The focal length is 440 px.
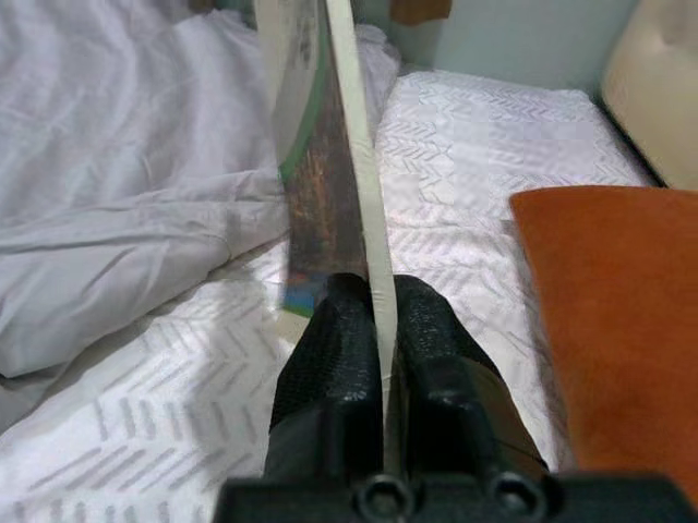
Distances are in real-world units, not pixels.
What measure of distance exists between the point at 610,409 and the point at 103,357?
0.37m

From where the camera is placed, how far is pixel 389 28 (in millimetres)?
863

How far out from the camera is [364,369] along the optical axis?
0.07 m

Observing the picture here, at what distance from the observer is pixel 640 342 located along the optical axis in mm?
317

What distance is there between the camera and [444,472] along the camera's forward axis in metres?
0.07

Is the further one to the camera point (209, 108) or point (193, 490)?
point (209, 108)

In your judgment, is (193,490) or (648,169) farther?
(648,169)

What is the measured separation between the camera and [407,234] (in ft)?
1.67

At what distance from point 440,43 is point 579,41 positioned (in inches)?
10.54

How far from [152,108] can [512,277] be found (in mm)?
509

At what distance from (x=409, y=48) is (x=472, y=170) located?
1.276ft

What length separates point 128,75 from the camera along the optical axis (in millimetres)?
653

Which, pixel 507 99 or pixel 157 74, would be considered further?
pixel 507 99

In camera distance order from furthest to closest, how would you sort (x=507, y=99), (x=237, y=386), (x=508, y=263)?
(x=507, y=99) > (x=508, y=263) > (x=237, y=386)

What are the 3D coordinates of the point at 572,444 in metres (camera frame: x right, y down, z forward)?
(0.160, 0.134, 0.315)

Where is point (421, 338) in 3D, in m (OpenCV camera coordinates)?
(0.012, 0.013, 0.070)

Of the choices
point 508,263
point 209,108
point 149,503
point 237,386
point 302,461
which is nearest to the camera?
point 302,461

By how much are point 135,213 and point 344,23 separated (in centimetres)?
37.2

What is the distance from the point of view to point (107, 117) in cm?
56.9

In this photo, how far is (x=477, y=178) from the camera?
0.62 meters

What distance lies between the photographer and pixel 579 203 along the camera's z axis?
0.46m

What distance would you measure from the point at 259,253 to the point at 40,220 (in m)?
0.21

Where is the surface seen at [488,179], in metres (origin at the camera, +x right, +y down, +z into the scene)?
(0.197, -0.110, 0.624)
